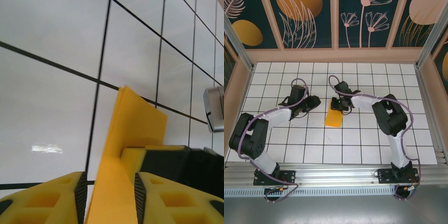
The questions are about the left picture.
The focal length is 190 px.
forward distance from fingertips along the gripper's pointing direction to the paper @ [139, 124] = 5 in
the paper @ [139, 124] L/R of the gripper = right
